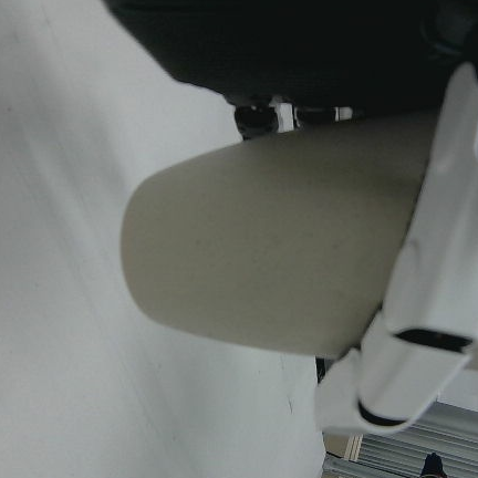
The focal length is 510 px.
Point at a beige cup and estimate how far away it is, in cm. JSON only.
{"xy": [280, 248], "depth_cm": 11.7}
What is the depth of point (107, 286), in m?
0.369
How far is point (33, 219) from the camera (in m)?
0.296
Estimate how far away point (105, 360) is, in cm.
38.0
